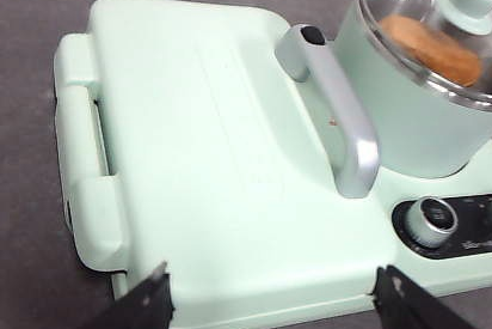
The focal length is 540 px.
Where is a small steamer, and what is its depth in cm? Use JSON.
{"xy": [411, 113], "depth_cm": 39.1}
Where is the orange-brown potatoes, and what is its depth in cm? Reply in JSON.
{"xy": [429, 47], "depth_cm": 41.2}
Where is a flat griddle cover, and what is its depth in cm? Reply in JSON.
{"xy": [209, 142], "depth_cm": 34.2}
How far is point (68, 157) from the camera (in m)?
0.329
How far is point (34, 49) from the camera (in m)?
0.467
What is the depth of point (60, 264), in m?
0.352
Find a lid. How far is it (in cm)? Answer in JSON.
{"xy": [447, 29], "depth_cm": 40.9}
